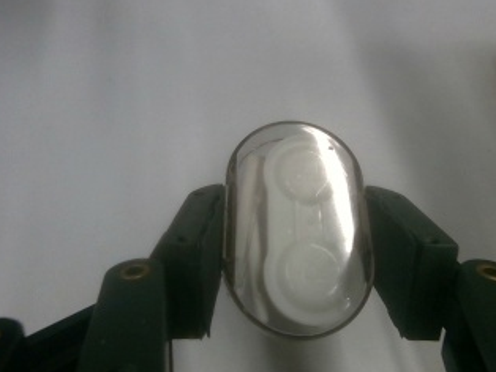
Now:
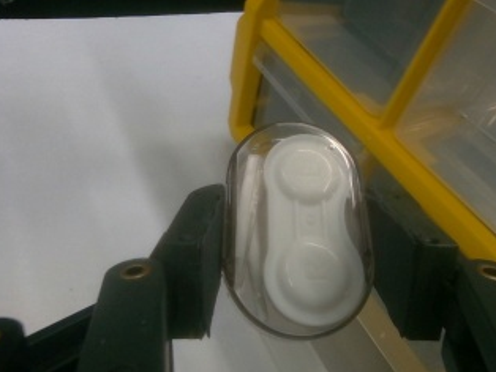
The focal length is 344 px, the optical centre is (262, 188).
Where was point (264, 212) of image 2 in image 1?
moved
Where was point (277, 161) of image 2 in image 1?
moved
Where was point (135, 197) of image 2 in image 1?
[360, 124]
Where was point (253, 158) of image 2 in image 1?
moved
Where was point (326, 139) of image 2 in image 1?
moved
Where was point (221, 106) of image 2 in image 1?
out of view
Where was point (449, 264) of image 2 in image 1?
on the gripper
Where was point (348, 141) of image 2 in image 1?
out of view
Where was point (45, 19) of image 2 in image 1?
out of view
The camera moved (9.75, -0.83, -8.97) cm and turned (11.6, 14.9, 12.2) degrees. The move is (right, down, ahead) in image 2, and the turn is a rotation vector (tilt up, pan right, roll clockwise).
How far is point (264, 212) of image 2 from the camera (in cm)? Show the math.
In image 1: it moved, so can't triangulate
Depth ≈ 8.3 cm
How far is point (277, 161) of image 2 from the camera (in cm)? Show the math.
In image 1: it moved, so can't triangulate
Depth ≈ 8.8 cm
